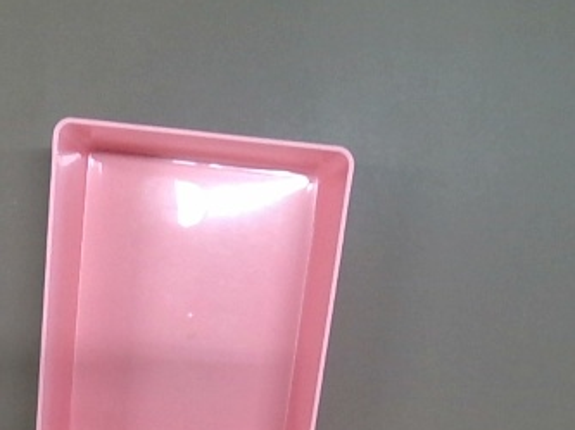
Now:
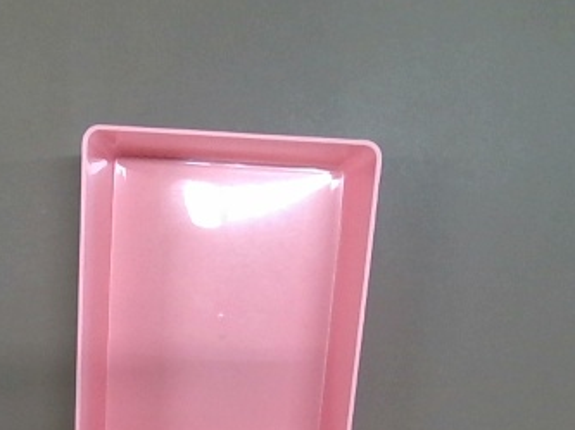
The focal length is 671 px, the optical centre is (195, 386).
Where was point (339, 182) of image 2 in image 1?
[313, 186]
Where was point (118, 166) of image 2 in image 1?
[92, 160]
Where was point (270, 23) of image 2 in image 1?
[249, 24]
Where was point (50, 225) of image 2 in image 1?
[21, 217]
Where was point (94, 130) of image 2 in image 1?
[65, 123]
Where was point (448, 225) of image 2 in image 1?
[419, 235]
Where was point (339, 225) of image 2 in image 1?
[311, 230]
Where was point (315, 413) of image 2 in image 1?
[280, 417]
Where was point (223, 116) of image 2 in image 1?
[199, 115]
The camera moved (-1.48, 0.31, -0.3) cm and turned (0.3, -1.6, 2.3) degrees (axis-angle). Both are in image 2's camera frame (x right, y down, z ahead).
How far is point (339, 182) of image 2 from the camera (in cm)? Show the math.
In image 1: (313, 186)
Lens distortion: small
With the camera's turn undone = (313, 186) rotated by (-0.3, 1.6, -2.3) degrees = (324, 184)
Parallax in x = 324 − 339 = -15 px
Pixels from centre = 324 − 195 = 129 px
Depth = (focal length × move right − pixels from centre × move ahead) ÷ parallax = (671 × (-1.48) − 129 × (-0.3)) ÷ (-15) = (-993.08 − (-38.7)) ÷ (-15) = -954.38 ÷ (-15) = 63.6 cm
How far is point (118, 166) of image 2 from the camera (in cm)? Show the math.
In image 1: (92, 160)
Lens distortion: small
With the camera's turn undone = (92, 160) rotated by (-0.3, 1.6, -2.3) degrees = (102, 169)
Parallax in x = 102 − 118 = -16 px
Pixels from centre = 102 − 195 = -93 px
Depth = (focal length × move right − pixels from centre × move ahead) ÷ parallax = (671 × (-1.48) − (-93) × (-0.3)) ÷ (-16) = (-993.08 − 27.9) ÷ (-16) = -1020.98 ÷ (-16) = 63.8 cm
